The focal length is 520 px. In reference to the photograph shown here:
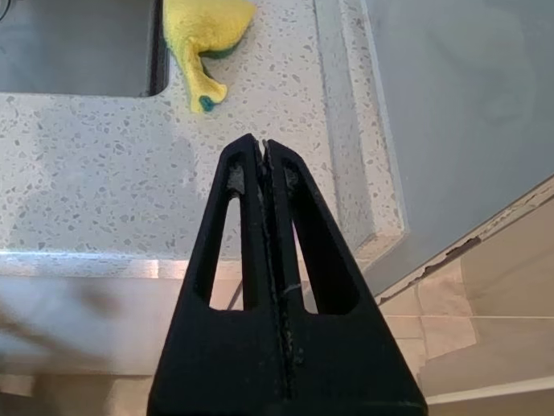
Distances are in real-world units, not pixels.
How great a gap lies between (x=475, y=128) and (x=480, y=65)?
0.93 inches

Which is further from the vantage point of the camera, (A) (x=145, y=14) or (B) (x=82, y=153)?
(A) (x=145, y=14)

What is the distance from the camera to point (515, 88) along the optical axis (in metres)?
0.19

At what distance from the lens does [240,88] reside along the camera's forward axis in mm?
313

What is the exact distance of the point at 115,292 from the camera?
1.121 ft

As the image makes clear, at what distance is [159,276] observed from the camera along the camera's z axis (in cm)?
30.6

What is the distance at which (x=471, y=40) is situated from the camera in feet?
0.68

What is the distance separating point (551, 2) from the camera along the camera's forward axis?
0.552ft

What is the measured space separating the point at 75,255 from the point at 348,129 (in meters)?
0.17

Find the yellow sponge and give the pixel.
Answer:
(203, 30)

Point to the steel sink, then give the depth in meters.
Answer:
[81,39], 0.562 meters

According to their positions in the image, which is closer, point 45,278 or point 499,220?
point 499,220

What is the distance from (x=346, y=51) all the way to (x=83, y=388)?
0.93 m

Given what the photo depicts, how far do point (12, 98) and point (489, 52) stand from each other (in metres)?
0.27

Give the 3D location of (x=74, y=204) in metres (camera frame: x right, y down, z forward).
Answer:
(-0.116, -0.002, 0.283)

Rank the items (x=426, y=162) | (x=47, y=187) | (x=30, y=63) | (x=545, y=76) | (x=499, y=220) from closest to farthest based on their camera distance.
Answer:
1. (x=545, y=76)
2. (x=499, y=220)
3. (x=426, y=162)
4. (x=47, y=187)
5. (x=30, y=63)

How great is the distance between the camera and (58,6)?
1.876 ft

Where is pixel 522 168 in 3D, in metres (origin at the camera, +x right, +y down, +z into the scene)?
(0.082, -0.014, 0.185)

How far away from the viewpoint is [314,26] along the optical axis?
13.27 inches
